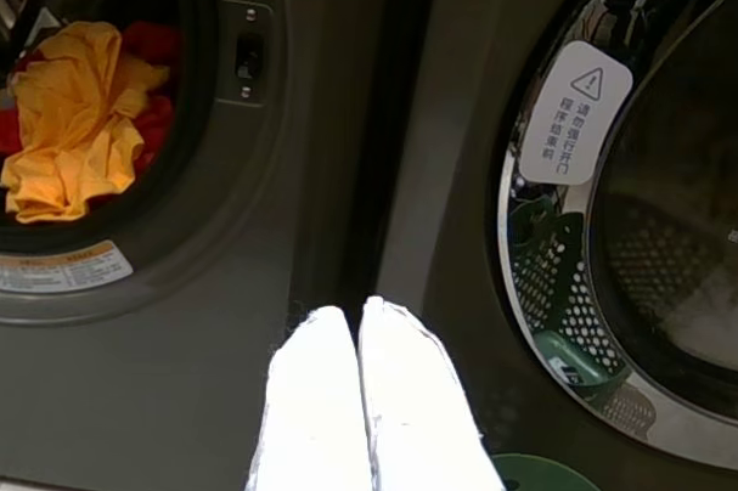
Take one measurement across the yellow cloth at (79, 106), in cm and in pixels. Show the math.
Actual span ≈ 20.1 cm
Edges: (43, 220), (106, 24)
Span in the image = sqrt((106 - 43)^2 + (220 - 24)^2) = 206 px
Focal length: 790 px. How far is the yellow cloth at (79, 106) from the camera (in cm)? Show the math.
Depth = focal length * actual span / span in the image = 790 * 20.1 / 206 = 77.1 cm
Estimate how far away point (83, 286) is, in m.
0.770
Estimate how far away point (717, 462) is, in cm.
69.0
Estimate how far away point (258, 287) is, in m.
0.723
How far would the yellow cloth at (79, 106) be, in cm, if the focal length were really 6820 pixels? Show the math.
Depth = focal length * actual span / span in the image = 6820 * 20.1 / 206 = 665.4 cm
